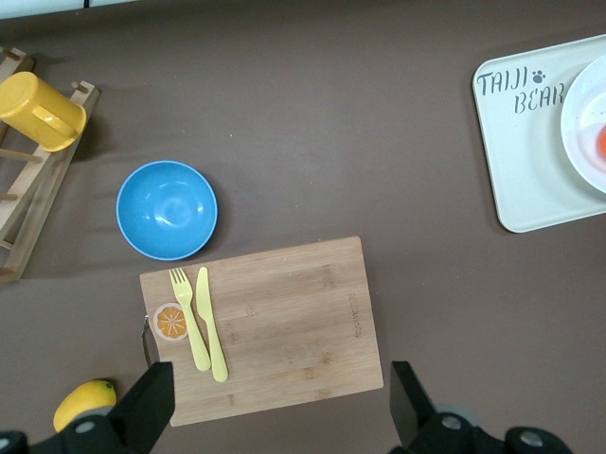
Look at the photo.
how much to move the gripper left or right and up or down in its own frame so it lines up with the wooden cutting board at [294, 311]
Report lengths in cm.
Left 0.8 cm; down 9.1 cm
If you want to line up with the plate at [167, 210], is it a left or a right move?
Left
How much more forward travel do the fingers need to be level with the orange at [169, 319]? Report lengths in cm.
36.3 cm
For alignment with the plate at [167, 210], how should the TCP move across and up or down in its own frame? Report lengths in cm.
Left 19.2 cm; up 6.0 cm
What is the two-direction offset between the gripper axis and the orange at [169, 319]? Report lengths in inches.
Left 7.5 in; down 3.9 in
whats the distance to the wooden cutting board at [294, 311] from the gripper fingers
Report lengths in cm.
38.6 cm
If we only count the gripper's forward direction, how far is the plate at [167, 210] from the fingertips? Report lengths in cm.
37.3 cm
